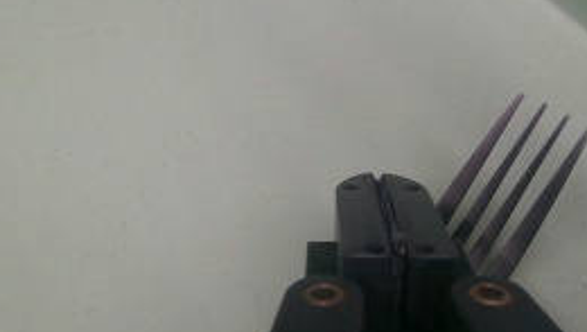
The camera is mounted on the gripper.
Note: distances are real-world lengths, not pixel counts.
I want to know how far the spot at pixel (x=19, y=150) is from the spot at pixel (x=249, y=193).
I'd say 0.073 m.

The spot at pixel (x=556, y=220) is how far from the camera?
Looks like 0.120 m.

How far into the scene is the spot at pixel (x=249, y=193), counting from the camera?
The depth is 0.137 m.

